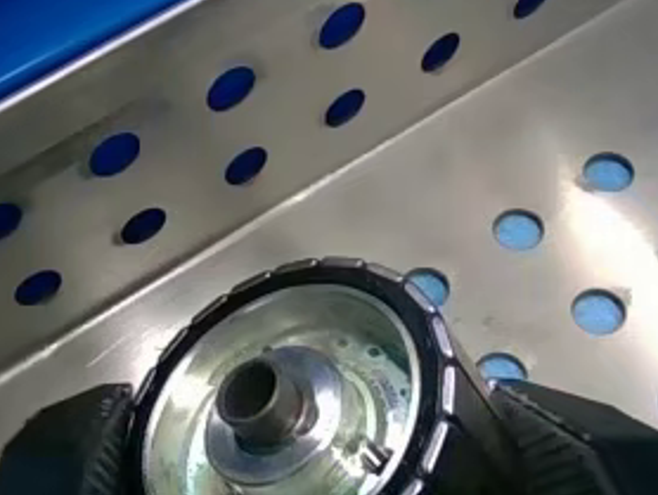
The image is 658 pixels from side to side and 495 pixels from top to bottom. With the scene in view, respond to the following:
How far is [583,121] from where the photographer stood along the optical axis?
5.29 inches

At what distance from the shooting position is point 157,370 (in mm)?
95

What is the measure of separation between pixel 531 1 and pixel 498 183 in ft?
0.08

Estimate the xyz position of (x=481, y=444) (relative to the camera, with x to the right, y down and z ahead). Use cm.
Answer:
(1.3, 1.8, 8.6)

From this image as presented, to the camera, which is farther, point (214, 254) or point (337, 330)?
point (214, 254)

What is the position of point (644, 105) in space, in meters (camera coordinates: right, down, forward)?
(0.042, -0.019, 0.136)

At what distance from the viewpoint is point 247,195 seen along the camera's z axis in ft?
0.40

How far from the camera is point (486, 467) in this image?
0.282 ft

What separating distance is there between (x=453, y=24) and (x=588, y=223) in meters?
0.03

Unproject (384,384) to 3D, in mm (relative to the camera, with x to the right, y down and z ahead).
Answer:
(5, 13, 88)

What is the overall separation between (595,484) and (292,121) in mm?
59

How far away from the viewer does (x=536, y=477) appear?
0.290ft

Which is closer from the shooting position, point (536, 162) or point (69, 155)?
point (69, 155)

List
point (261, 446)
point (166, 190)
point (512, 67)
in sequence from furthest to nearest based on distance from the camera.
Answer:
point (512, 67), point (166, 190), point (261, 446)

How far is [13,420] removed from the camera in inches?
4.43

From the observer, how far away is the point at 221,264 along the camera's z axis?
4.87 inches

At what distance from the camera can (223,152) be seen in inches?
4.44

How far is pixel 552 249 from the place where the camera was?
12.4cm

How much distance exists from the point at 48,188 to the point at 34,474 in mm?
34

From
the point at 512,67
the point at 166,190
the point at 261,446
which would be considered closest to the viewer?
the point at 261,446

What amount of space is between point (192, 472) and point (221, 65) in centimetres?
4.3

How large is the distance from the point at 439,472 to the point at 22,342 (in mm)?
59

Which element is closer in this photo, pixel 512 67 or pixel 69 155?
pixel 69 155
